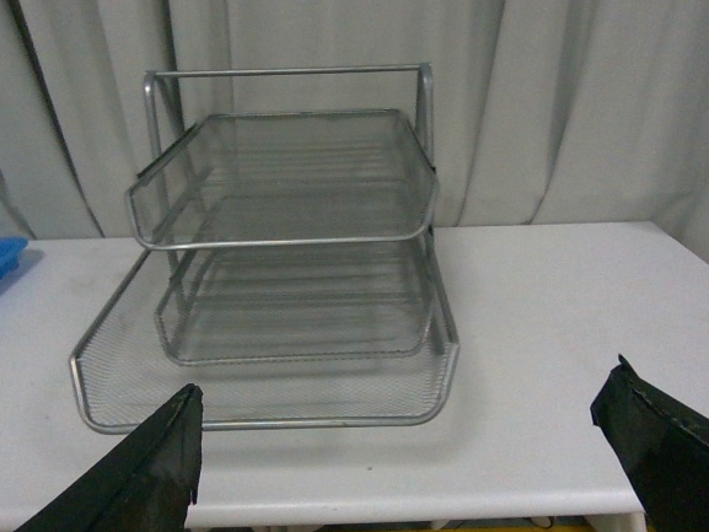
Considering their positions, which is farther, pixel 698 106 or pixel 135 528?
pixel 698 106

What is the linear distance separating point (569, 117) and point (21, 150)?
0.755 meters

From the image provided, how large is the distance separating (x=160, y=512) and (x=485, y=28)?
666 mm

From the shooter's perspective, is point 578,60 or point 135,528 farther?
point 578,60

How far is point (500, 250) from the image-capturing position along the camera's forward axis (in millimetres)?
713

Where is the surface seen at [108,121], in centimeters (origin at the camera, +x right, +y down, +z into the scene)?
(-32.9, -19.4, 64.7)

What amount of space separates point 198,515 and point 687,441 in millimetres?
372

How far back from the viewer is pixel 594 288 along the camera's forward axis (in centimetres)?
62.6

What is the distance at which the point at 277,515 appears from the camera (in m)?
0.363

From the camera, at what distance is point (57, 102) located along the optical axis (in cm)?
63.1

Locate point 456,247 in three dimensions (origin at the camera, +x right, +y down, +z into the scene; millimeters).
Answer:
(149, -27, 723)

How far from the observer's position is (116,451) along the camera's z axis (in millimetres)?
76

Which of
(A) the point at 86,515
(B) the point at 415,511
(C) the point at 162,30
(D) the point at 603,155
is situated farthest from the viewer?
(D) the point at 603,155

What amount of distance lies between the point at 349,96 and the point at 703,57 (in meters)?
0.447

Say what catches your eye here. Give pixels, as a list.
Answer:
- rack [288, 258]

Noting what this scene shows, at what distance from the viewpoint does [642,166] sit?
2.329 ft

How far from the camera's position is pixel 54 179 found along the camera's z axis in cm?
68.9

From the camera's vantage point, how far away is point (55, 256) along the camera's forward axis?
71.0 centimetres
